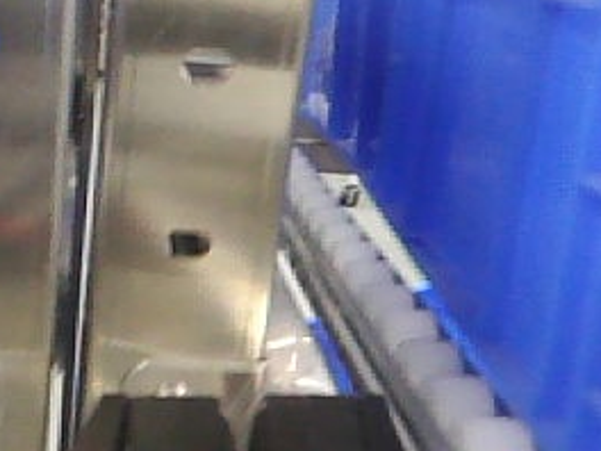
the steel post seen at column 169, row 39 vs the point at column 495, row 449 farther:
the point at column 495, row 449
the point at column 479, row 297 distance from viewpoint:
44 cm
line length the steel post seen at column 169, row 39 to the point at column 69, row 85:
3 cm
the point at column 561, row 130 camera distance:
36 cm
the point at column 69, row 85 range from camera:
26 cm
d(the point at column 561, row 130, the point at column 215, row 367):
14 cm
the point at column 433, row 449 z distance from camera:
41 cm
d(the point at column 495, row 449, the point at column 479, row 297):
7 cm
